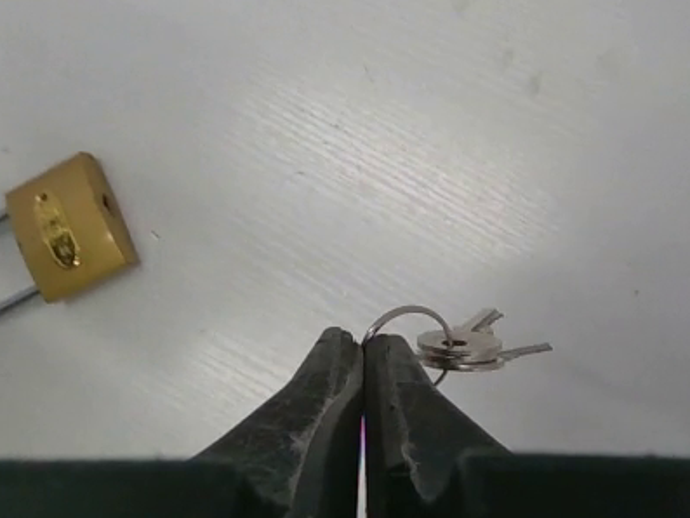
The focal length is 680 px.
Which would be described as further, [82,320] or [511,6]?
[82,320]

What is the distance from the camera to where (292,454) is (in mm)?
79

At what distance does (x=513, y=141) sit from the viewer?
281mm

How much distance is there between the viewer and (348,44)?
29.8 cm

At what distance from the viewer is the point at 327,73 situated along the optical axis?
30.0cm

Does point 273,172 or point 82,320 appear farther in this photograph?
point 82,320

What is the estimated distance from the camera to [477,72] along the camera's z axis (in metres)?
0.28

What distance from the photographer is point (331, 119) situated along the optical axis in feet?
0.98

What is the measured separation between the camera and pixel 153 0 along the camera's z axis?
0.32m

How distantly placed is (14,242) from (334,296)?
16.1 centimetres

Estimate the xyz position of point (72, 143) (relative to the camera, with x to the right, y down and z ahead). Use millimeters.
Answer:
(-129, -55, 328)

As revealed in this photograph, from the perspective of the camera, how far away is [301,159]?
30.2 cm

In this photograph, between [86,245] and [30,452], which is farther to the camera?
[30,452]

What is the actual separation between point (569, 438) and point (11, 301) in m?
0.26

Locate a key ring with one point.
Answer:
(404, 312)

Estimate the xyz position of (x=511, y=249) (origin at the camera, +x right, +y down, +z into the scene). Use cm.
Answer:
(6.9, -0.4, 28.0)

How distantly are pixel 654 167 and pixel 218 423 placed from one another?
215mm

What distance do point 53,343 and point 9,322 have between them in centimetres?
2.6
